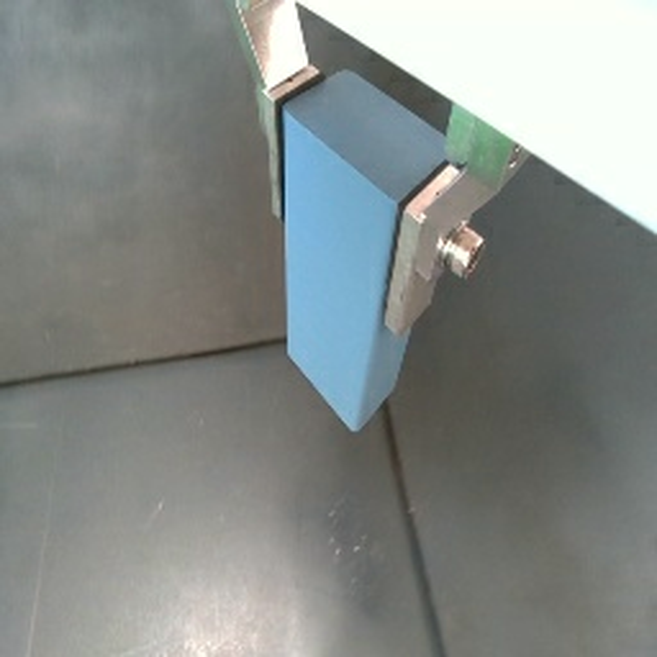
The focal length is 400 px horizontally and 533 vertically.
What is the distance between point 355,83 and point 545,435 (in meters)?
0.184

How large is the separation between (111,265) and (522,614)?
0.322 metres

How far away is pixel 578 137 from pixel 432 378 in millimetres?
231

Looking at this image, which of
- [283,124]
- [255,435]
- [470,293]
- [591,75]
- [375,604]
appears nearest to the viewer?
[591,75]

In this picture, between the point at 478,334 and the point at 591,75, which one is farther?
the point at 478,334

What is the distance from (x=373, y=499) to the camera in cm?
28.8

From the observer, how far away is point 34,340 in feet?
1.010

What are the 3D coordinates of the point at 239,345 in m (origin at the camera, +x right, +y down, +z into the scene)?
(-0.068, 0.009, 0.338)

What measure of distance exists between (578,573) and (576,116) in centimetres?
20.6

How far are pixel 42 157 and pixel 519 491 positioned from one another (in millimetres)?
359

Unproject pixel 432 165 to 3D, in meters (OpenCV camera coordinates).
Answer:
(0.033, -0.037, 0.119)

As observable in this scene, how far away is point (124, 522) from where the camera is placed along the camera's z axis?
27.7 cm

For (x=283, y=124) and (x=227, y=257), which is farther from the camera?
(x=227, y=257)

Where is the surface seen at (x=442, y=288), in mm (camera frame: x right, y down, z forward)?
(91, -24, 300)

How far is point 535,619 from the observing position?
21.2 centimetres

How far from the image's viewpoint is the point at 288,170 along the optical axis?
14.2 cm

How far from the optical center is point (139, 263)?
30.8 cm

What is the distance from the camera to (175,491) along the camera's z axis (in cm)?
28.7

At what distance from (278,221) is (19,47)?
195 millimetres

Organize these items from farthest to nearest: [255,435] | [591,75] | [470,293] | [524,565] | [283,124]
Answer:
[255,435] → [470,293] → [524,565] → [283,124] → [591,75]

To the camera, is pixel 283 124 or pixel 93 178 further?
pixel 93 178

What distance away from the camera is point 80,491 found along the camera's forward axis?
284 mm

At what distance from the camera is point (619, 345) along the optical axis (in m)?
0.216
